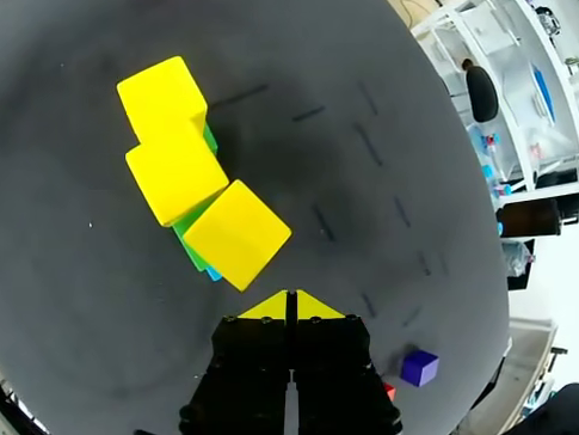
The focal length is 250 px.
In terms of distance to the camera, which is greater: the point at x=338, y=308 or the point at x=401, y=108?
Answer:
I'd go with the point at x=401, y=108.
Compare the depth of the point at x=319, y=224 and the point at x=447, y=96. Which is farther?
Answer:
The point at x=447, y=96.
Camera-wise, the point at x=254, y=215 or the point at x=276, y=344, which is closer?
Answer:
the point at x=276, y=344
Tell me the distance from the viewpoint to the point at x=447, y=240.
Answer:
It's roughly 10.4 inches from the lens.
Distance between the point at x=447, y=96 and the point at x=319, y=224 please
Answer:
~11.6 inches
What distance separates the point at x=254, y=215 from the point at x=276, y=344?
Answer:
roughly 1.8 inches
